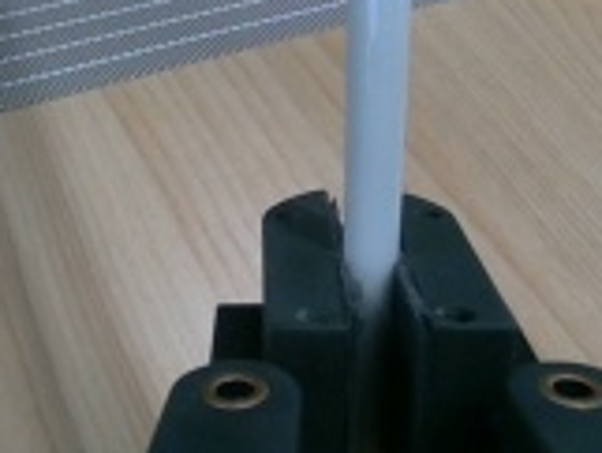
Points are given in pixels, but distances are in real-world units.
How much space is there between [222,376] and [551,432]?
2.8 centimetres

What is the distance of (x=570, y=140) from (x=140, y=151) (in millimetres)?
131

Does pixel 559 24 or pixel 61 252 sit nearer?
pixel 61 252

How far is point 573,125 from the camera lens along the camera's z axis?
0.257 meters

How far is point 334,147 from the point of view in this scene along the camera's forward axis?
0.243 metres

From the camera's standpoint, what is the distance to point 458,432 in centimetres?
7.7

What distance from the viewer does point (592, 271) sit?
0.217 meters

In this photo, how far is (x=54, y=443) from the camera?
175 millimetres

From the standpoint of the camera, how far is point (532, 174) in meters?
0.241

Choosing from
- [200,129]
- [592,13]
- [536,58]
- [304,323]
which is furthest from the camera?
[592,13]

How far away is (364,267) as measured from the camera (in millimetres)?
86

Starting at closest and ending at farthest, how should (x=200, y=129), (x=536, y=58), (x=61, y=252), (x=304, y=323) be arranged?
1. (x=304, y=323)
2. (x=61, y=252)
3. (x=200, y=129)
4. (x=536, y=58)

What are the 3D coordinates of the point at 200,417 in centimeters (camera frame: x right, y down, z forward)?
(-0.8, 1.6, 6.7)

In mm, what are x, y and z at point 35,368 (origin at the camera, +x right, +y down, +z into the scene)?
(-61, 33, 187)

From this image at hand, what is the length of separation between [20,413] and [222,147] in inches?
3.82

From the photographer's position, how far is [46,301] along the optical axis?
0.655 ft

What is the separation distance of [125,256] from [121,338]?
0.084 feet

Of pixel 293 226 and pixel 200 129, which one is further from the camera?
pixel 200 129

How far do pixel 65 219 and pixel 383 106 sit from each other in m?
0.155

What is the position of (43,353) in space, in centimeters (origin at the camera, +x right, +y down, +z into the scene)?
(-6.1, 3.0, 19.0)

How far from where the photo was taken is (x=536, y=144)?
0.819 ft

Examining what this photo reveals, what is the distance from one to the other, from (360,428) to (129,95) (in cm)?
18.7

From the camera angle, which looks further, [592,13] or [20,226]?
[592,13]
